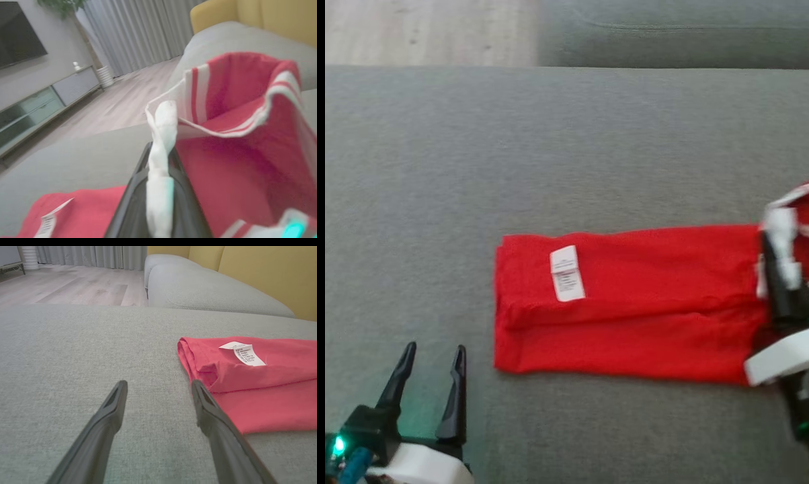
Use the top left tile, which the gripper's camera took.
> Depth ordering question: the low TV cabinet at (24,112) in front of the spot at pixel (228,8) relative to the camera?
yes
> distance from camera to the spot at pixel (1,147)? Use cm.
168.2 cm
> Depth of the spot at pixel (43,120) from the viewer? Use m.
1.990 m
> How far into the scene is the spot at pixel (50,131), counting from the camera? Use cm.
210.3 cm
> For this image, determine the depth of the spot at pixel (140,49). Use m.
3.633 m
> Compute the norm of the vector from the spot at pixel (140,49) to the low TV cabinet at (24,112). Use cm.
250.8 cm
